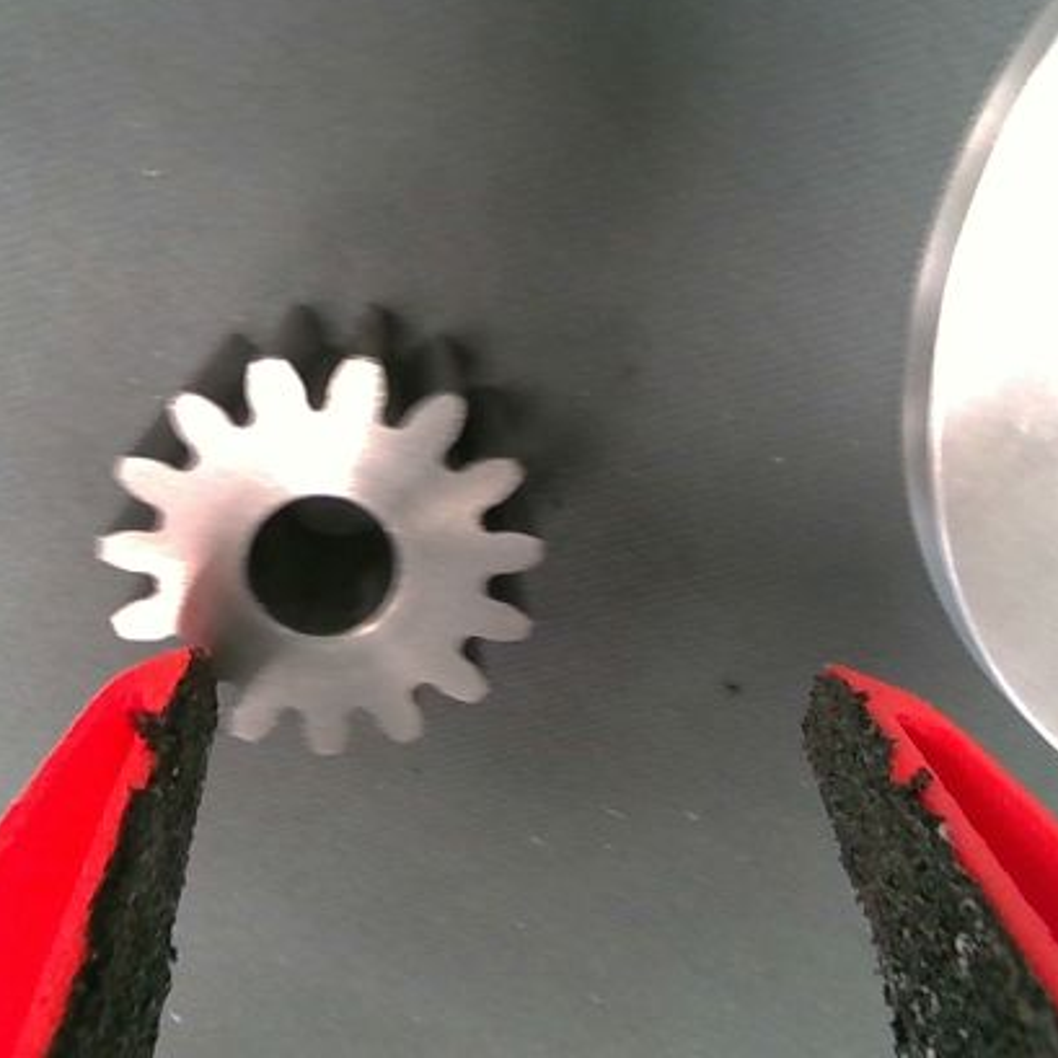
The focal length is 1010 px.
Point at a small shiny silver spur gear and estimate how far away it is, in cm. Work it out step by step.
Position in the image: (319, 552)
Endpoints: (225, 669), (455, 397)
Size in the image = sqrt((455 - 225)**2 + (669 - 397)**2) = 356 px
Physical size ~ 3.5 cm
Depth = focal length * physical size / size in the image = 1010 * 3.5 / 356 = 9.9 cm
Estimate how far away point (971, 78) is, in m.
0.106
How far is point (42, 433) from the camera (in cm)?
11.6
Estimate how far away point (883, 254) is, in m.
0.112
